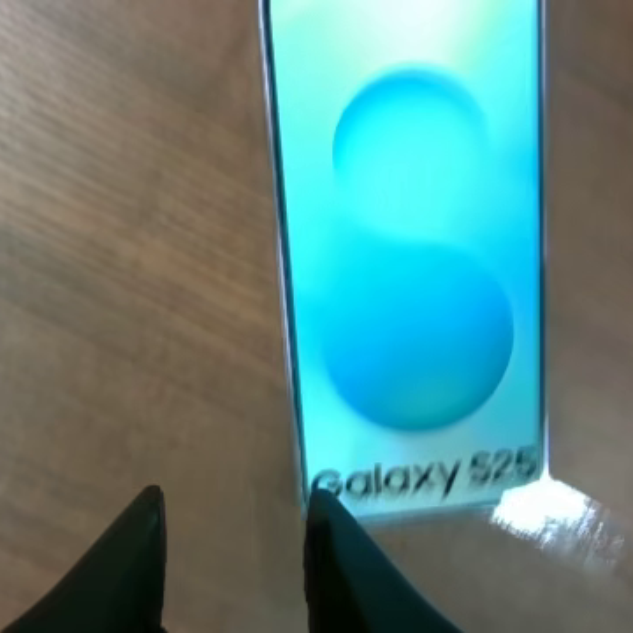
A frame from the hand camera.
Question: Range to the phone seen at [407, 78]? Answer in a sentence.
Answer: From the lens, the phone is about 14.1 cm away.

Question: how far left right up down to get on the phone
Answer in a sentence.
Answer: Lining the jaws up with the phone requires a translation of 4.1 cm to the right and 6.4 cm up.

